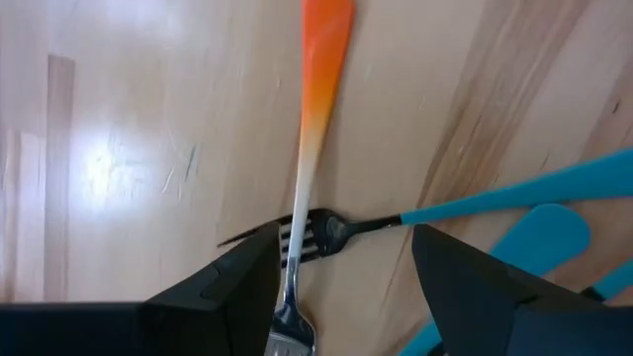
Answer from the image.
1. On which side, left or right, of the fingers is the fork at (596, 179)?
My answer: right.
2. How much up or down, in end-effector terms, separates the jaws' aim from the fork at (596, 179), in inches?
Target offset 0.8 inches up.
